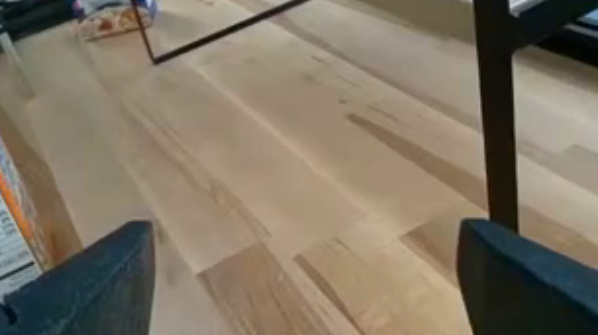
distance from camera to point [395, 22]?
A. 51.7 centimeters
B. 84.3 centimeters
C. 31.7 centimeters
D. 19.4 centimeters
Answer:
A
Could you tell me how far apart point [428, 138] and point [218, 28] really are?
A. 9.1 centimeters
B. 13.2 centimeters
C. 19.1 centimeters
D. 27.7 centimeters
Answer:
D
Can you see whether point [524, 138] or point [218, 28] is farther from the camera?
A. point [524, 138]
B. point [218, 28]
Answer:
B
